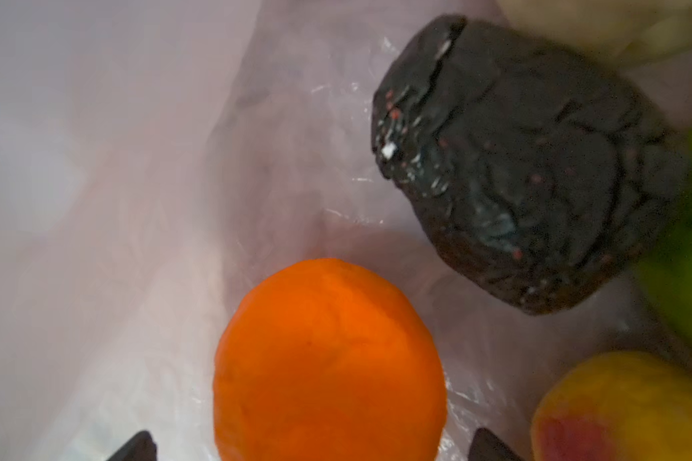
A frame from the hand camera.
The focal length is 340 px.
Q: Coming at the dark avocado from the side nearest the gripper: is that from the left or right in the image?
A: Left.
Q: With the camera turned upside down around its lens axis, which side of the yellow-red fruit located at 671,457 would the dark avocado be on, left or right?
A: Right.
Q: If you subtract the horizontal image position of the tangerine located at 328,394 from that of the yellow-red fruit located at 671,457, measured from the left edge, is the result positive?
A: Yes.
